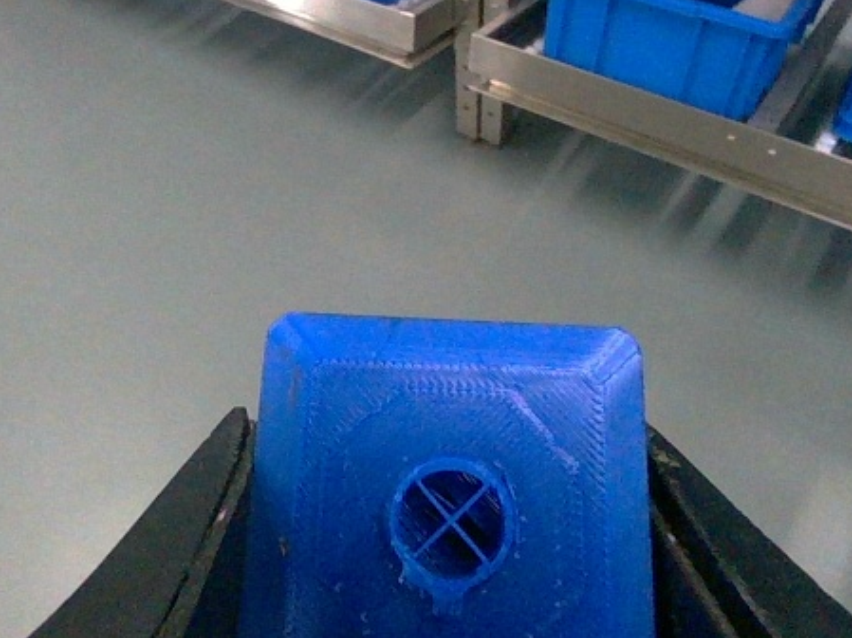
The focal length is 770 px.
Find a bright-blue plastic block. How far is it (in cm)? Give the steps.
Pixel: (446, 526)
Edges: (253, 499), (648, 499)
Apparent size = 648 - 253 = 395 px
Actual size ≈ 4.1 cm
Distance from the camera = focal length * actual size / apparent size = 770 * 4.1 / 395 = 8.0 cm
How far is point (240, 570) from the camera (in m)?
0.079
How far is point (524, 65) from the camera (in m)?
1.279
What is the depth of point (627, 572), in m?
0.075
